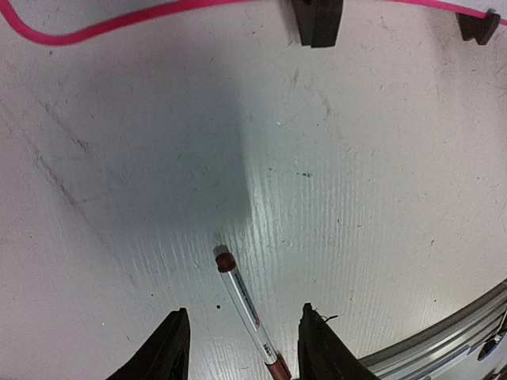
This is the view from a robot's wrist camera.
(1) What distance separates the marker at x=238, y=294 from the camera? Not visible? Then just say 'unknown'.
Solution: The marker at x=238, y=294 sits about 6.4 in away.
